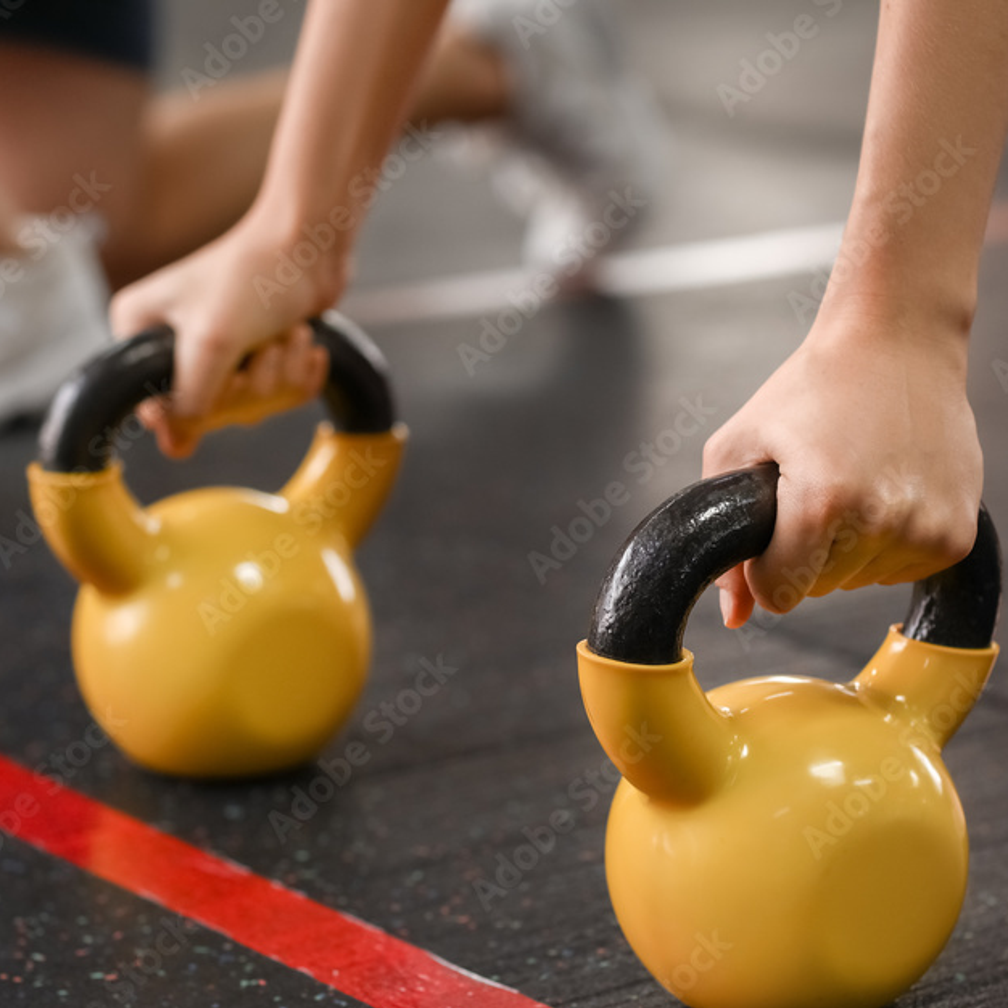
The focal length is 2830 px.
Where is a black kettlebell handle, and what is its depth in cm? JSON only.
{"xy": [743, 537], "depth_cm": 117.2}
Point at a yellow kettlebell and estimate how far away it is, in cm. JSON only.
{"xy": [781, 778], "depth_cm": 121.5}
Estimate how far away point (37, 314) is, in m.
2.010
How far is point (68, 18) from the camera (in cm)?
207.0
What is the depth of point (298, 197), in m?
1.405
